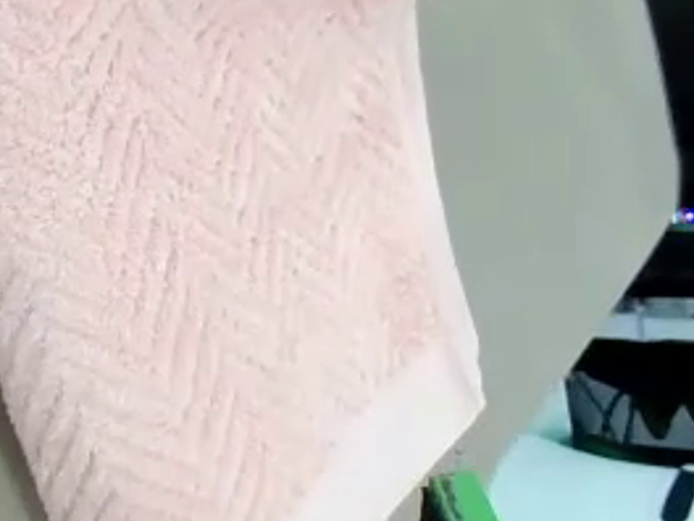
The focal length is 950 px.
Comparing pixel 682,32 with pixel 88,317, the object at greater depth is pixel 682,32.
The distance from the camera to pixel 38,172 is 236 millimeters.
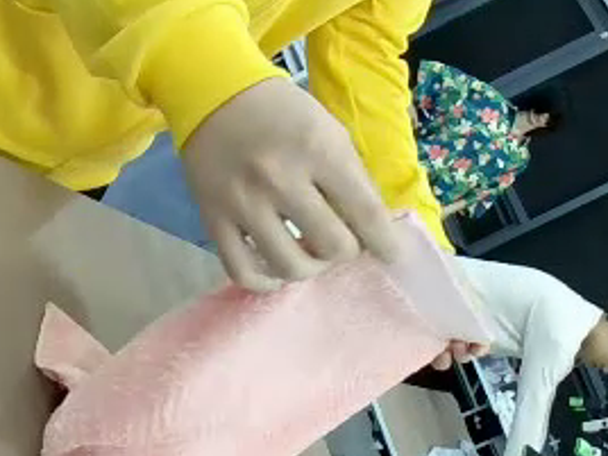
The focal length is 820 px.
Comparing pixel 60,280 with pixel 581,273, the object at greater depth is pixel 581,273.
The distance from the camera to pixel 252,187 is 515 millimeters.
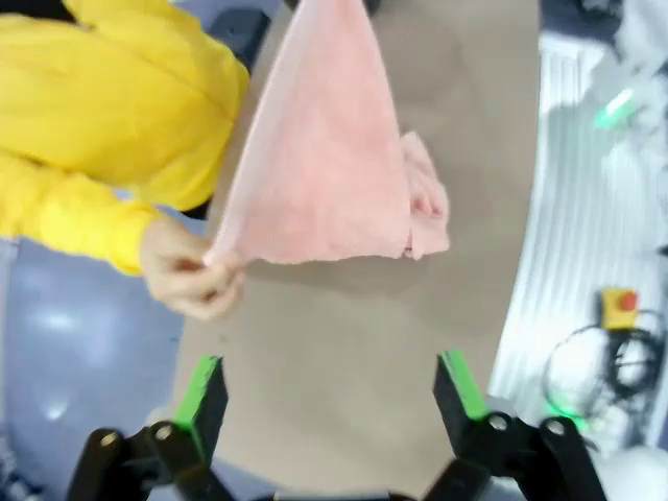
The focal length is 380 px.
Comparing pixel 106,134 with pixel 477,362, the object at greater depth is pixel 477,362.
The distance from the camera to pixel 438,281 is 619 millimeters.
